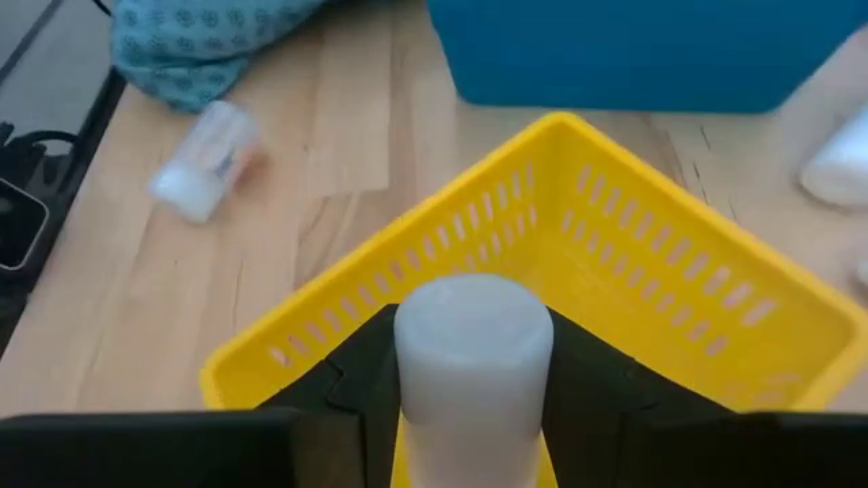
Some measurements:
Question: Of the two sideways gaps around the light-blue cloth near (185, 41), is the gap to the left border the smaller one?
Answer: Yes.

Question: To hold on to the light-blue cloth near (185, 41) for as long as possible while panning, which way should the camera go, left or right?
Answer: Left.

